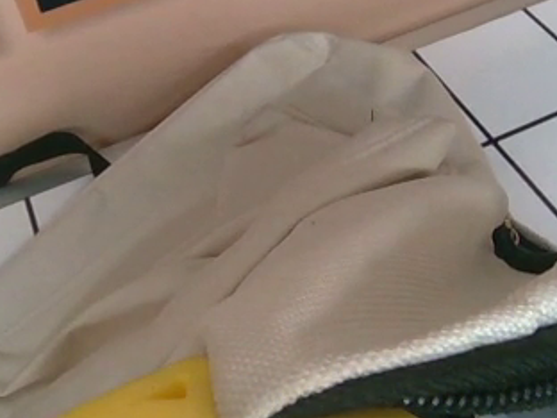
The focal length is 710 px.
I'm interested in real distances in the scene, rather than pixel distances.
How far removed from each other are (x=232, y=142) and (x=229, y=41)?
3.83 inches

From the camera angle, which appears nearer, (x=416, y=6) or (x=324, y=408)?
(x=324, y=408)

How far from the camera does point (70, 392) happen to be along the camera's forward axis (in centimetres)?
35.7

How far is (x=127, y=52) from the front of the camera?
45.7cm

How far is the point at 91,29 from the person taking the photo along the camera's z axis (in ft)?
1.41

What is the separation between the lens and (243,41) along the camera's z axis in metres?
0.50

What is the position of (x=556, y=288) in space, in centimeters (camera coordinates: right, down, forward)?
(3.2, 0.9, 8.6)

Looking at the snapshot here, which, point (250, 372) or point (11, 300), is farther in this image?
point (11, 300)

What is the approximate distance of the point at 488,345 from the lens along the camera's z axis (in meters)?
0.08

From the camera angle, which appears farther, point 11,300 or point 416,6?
point 416,6

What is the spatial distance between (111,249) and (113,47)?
0.14 meters

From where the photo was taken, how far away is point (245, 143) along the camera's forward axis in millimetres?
430

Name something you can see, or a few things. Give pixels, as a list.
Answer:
- student bag (318, 222)

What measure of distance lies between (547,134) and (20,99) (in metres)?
0.35

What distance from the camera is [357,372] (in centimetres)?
7.6

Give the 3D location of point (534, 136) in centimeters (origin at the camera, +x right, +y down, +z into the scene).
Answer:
(17.0, -4.9, 48.2)

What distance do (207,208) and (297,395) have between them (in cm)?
34.7

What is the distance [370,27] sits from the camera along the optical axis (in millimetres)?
547
